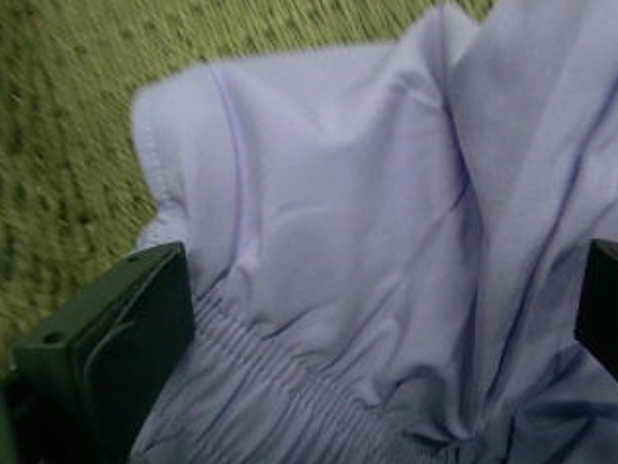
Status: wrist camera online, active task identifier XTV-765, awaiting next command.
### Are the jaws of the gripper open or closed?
They are open.

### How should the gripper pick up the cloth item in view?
Pinch a raised fold gently.

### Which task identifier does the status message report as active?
The active task identifier is XTV-765.

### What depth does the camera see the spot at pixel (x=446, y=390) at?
approx. 110 mm

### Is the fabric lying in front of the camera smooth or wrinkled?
The fabric is wrinkled, with several creases and folds.

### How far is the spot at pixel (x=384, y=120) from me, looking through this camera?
approx. 116 mm

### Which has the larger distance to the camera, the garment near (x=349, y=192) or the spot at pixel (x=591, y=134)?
the garment near (x=349, y=192)

